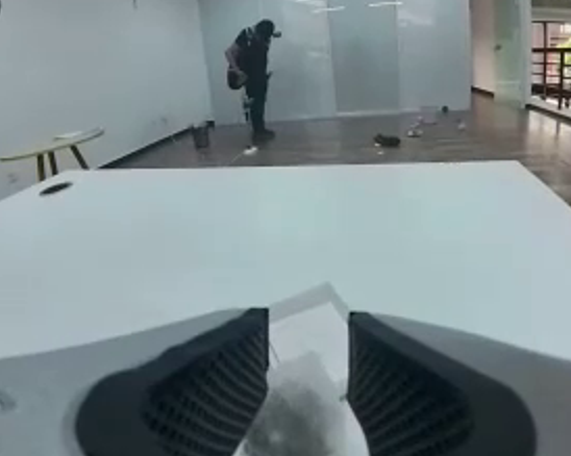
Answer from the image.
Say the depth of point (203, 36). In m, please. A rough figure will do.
Approx. 4.22 metres

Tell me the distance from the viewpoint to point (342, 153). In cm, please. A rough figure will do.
Approx. 281 centimetres

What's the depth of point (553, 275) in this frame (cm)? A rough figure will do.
Approx. 19 centimetres

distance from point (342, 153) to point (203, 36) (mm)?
Approx. 3185 millimetres

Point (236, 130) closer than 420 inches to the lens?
Yes

